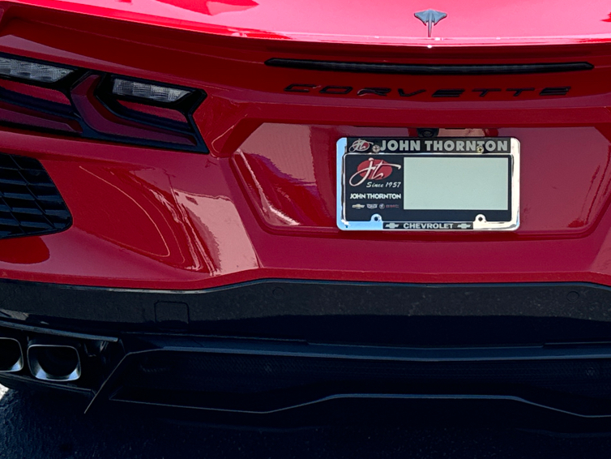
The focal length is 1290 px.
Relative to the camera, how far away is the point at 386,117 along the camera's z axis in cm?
239

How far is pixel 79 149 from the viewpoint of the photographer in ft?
8.46

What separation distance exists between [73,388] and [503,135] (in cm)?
108

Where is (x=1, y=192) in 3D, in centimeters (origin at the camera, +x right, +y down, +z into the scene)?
(-62, -8, 270)

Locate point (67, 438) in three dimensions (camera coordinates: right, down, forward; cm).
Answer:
(-59, 52, 334)

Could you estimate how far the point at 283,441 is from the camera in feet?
10.9

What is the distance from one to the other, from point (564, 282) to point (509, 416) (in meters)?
0.32

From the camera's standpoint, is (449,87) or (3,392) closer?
(449,87)

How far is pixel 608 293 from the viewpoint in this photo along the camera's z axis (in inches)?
95.5

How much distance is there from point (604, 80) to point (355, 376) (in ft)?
2.43

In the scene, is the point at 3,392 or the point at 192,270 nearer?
the point at 192,270

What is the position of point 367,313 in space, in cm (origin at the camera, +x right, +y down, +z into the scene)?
(12, 16, 247)

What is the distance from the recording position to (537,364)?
8.06 ft

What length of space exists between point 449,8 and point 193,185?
0.63 metres

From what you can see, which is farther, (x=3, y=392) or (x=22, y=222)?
(x=3, y=392)

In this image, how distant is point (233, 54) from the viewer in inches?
96.2

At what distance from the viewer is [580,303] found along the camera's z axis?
7.96ft

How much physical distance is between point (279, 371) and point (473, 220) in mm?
490

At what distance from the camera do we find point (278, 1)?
2711 millimetres

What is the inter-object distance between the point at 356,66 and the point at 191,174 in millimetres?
385

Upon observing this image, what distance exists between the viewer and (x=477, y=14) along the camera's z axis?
8.39 feet
